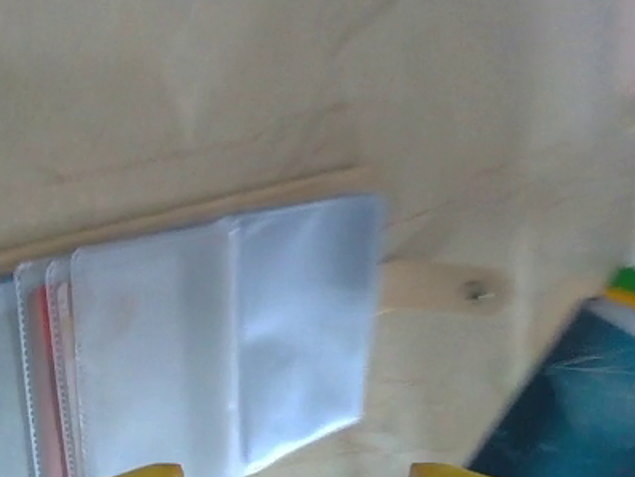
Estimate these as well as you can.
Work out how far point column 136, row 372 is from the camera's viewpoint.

171 mm

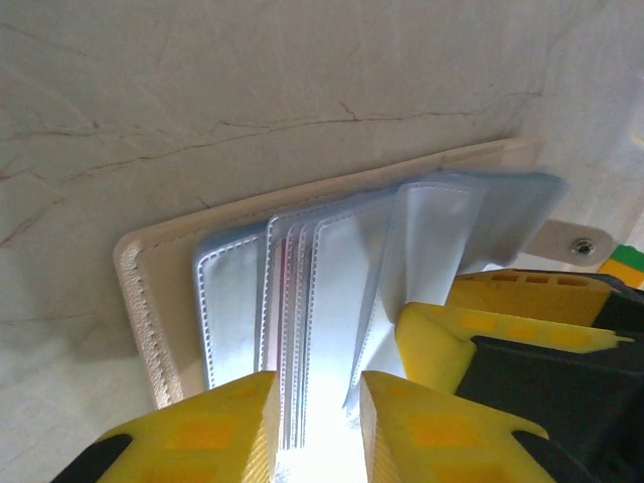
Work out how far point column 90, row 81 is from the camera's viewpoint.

65 mm

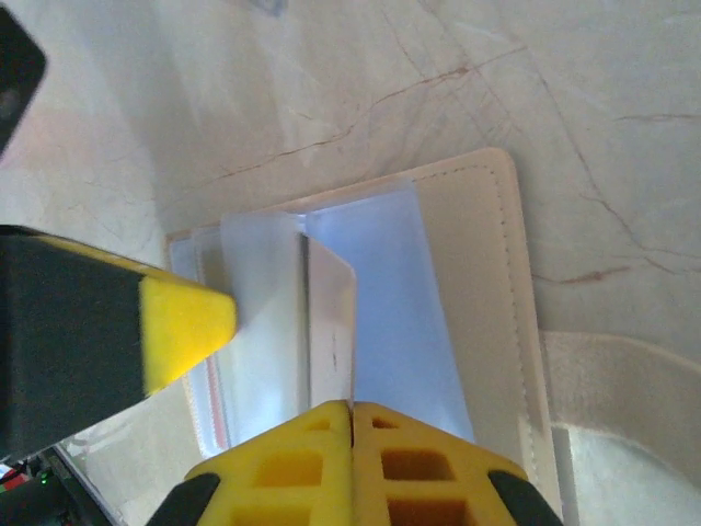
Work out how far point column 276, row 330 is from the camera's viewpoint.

148 mm

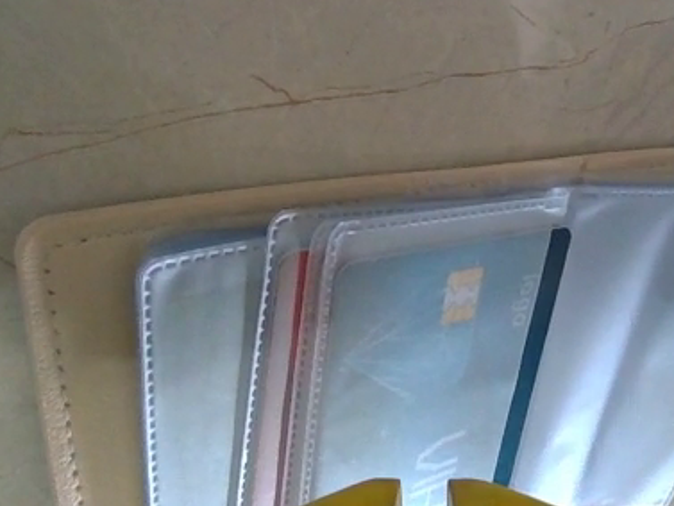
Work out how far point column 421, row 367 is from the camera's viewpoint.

129 mm

